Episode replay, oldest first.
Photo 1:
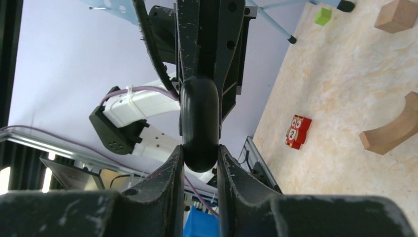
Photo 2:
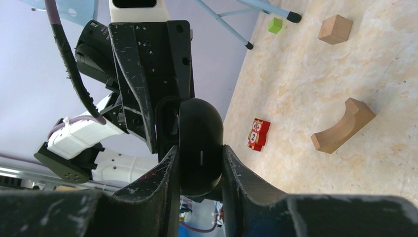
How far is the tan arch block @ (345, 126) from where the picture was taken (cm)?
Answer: 27.0 centimeters.
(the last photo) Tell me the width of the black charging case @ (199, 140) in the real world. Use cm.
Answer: 2.5 centimeters.
